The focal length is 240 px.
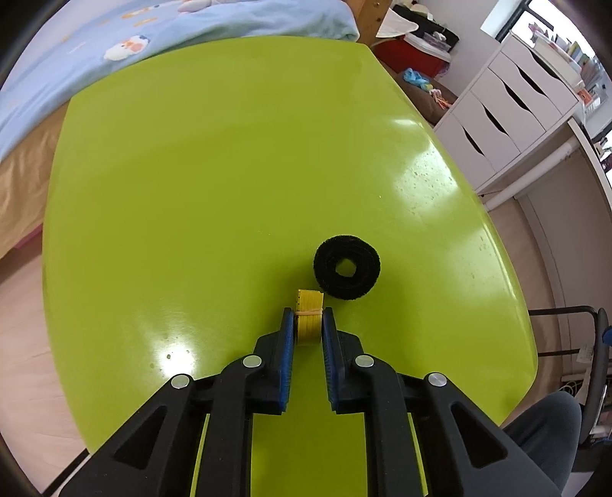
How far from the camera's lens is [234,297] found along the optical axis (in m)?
0.13

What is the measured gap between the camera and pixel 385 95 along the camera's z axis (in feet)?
0.77

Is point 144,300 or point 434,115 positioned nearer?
point 144,300

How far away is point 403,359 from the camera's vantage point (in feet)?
0.44

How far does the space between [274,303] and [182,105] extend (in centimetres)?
20.0

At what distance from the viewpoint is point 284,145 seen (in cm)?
16.8

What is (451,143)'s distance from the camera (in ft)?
2.58

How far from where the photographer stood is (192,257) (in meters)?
0.13

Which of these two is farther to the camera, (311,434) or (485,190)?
(485,190)

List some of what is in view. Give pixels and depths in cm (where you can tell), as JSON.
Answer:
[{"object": "black ring", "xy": [346, 267]}, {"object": "green table", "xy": [230, 184], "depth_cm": 14.7}]

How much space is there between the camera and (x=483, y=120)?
0.59m

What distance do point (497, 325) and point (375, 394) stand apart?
0.612ft

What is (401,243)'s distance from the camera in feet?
0.53

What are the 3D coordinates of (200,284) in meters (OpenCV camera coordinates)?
(-0.062, 0.015, 0.124)

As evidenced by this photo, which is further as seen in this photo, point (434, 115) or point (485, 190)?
point (434, 115)

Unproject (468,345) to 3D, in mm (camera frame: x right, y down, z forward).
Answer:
(128, 69, 148)

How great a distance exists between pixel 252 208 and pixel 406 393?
132 mm

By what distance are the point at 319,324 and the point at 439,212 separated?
0.15 m
